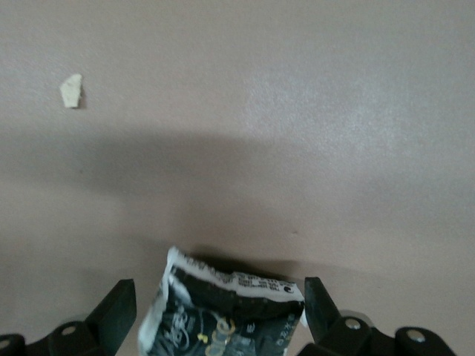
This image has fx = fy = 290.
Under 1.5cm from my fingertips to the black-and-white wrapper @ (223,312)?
nope
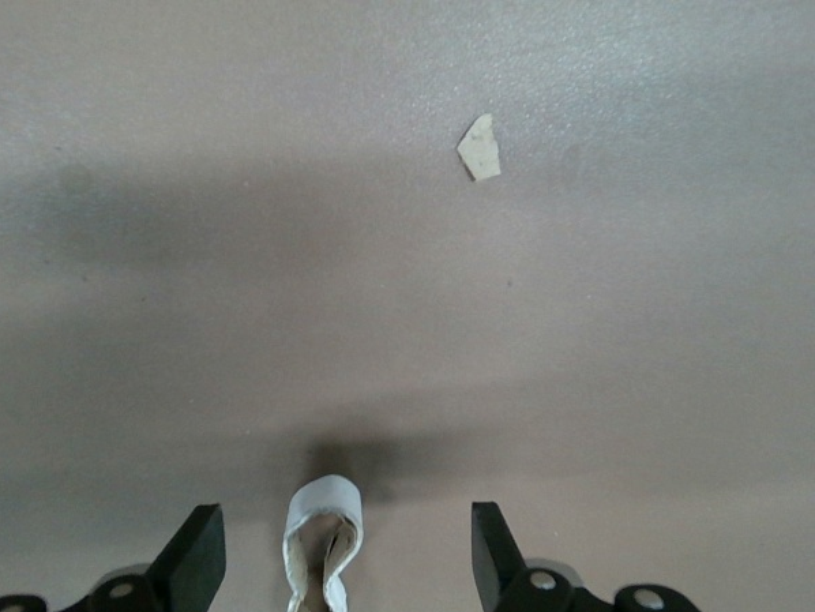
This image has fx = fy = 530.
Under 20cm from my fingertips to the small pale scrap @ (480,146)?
yep
